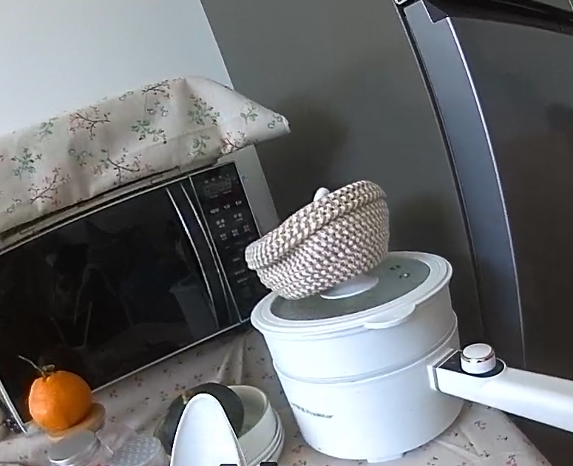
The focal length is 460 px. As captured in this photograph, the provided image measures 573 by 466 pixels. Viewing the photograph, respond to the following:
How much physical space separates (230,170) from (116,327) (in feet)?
0.92

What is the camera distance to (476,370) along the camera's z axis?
0.38 m

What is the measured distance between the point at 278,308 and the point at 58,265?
1.011ft

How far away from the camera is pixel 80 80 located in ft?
2.89

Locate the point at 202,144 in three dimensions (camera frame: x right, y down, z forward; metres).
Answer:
(-0.114, -0.129, 0.634)

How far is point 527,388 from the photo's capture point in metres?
0.34

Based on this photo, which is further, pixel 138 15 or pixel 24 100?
pixel 138 15

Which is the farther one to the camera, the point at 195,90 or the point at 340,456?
the point at 195,90

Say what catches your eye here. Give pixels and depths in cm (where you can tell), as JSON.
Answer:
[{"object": "white electric pot", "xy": [367, 373], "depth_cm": 41.6}, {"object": "microwave", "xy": [93, 299], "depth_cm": 58.6}, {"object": "woven basket", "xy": [322, 255], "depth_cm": 45.3}, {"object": "white spoon", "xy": [200, 455]}]

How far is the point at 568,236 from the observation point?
57.6 cm

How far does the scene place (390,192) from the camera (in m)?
0.68

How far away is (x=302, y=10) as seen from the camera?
696mm

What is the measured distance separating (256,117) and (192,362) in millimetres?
384

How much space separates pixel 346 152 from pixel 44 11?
74.0 cm

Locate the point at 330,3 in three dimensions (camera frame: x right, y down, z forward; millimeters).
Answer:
(70, -357, 633)

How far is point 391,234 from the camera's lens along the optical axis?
0.71 m

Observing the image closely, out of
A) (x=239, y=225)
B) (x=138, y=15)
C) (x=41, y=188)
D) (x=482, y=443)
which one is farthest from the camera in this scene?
(x=138, y=15)

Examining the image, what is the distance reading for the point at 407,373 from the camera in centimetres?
41.6
